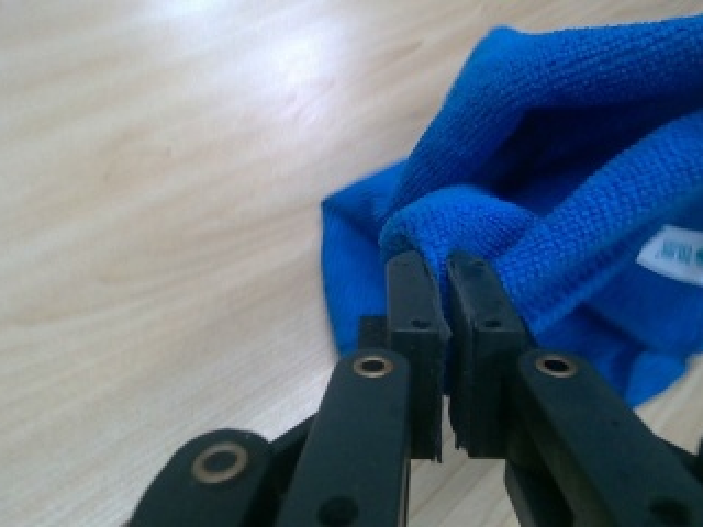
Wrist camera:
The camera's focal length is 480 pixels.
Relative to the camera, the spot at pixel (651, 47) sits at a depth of 3.5 inches.
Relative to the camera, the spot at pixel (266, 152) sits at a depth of 9.4 inches.
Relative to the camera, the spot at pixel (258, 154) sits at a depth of 9.4 inches.
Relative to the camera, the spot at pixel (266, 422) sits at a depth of 6.5 inches.
